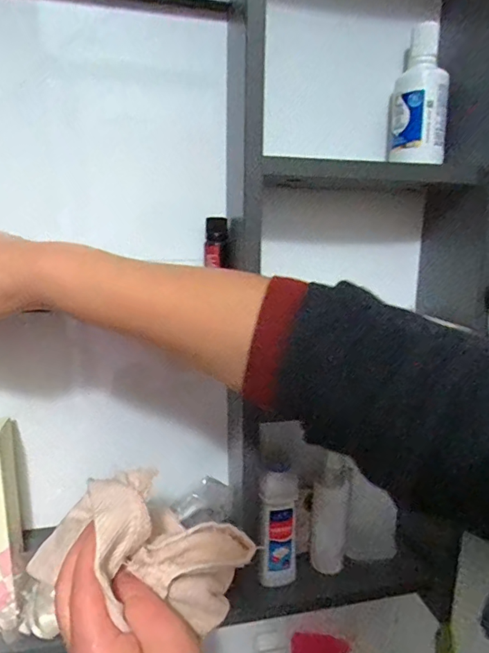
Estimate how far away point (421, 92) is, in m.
0.39
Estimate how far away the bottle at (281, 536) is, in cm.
45.8
